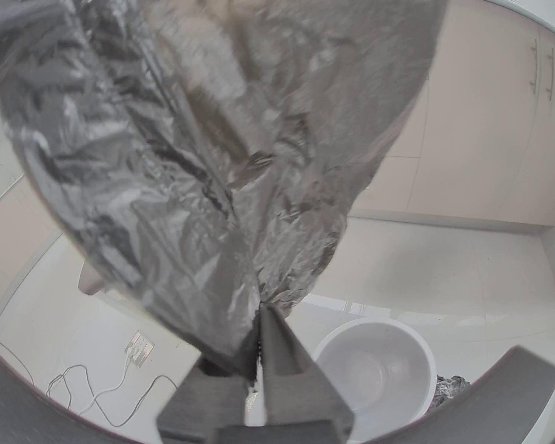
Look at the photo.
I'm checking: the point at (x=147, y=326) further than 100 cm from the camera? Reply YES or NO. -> NO.
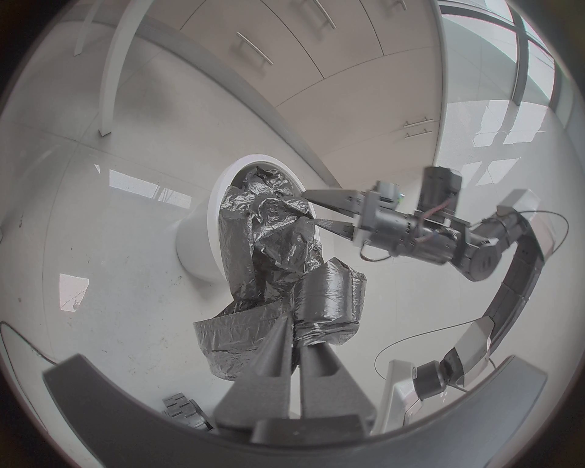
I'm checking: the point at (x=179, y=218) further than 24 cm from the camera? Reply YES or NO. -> YES.
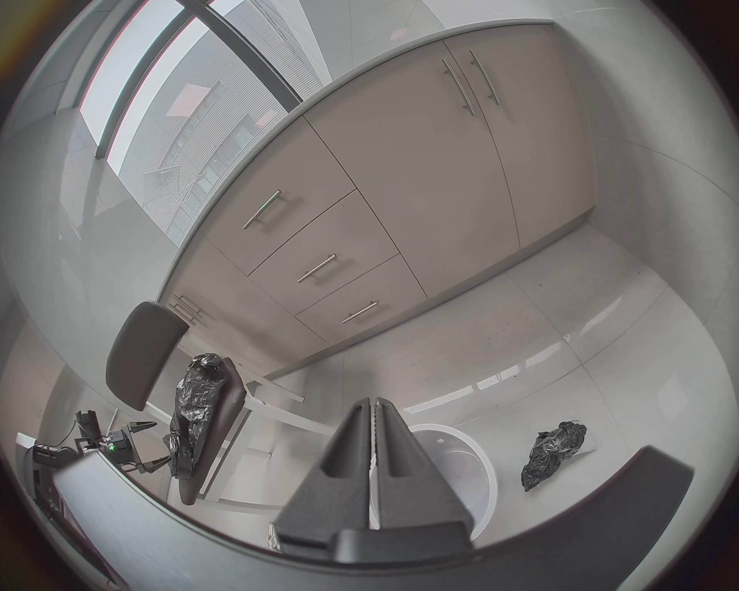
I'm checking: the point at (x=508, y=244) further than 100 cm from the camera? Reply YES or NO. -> NO.
